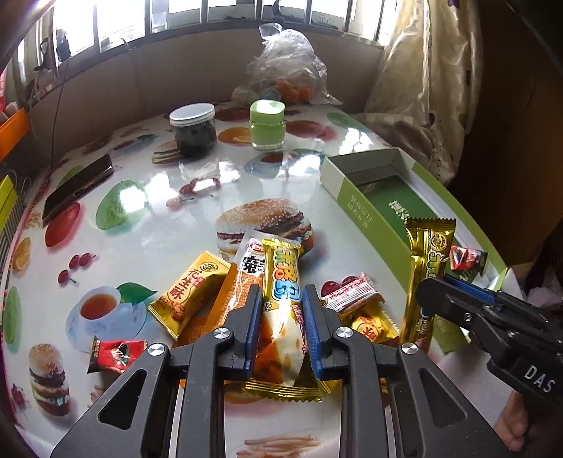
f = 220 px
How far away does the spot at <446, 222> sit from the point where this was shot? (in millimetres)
110 millimetres

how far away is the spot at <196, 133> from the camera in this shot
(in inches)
10.8 inches

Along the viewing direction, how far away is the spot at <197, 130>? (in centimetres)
27.2 centimetres

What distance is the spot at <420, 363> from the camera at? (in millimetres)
54 millimetres

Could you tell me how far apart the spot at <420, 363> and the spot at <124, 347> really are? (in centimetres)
19.1 centimetres

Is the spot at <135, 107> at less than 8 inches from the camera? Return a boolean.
False

